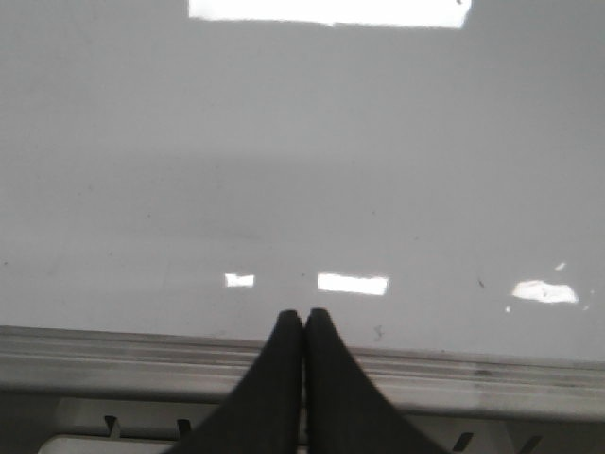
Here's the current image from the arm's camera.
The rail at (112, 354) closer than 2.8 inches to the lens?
no
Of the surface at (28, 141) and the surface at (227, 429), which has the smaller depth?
the surface at (227, 429)
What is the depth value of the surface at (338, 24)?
6.7 inches
